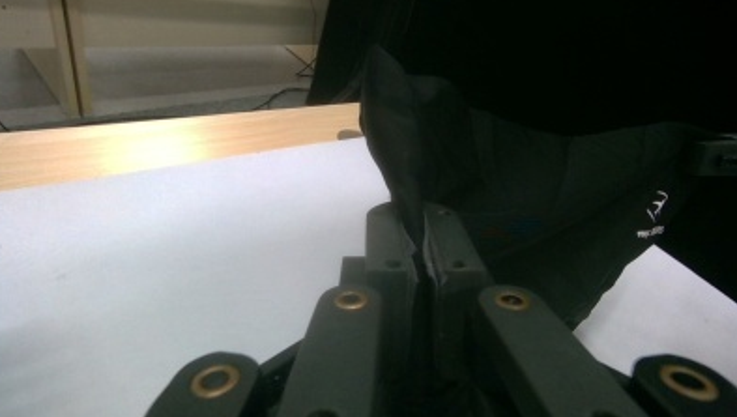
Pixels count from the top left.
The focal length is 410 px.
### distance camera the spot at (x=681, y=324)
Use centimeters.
42.4 centimeters

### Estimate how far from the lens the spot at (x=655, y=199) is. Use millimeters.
268 millimeters

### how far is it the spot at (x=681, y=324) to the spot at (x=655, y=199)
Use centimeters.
24.6 centimeters

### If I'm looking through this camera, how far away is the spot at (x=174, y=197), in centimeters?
32.5 centimeters

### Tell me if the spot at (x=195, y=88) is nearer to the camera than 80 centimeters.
no

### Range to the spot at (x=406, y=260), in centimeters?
8.4 centimeters

